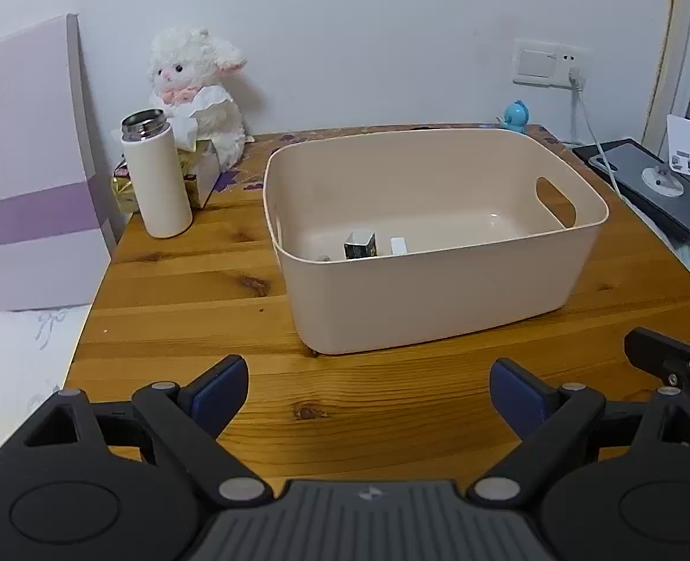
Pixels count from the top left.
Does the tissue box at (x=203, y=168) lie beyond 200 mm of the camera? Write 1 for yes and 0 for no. 1
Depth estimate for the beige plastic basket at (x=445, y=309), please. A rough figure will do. Around 339 mm.
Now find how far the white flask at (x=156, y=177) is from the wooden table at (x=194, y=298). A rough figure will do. It comes to 151 mm.
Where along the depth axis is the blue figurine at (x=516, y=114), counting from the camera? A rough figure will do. Depth: 679 mm.
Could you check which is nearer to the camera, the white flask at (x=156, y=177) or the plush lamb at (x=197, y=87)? Closer: the white flask
